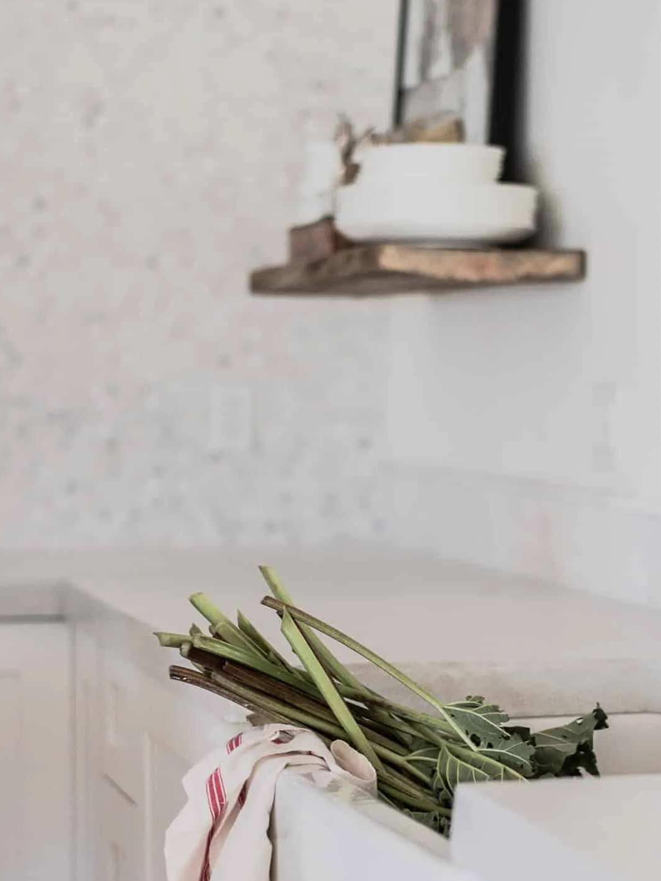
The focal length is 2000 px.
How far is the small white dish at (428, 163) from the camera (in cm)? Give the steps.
Edges: (358, 163), (503, 162)
Physical size: about 21.2 cm
Size in pixels = sqrt((503 - 358)^2 + (163 - 162)^2) = 145 px
Depth = focal length * physical size / size in pixels = 2000 * 21.2 / 145 = 292.4 cm
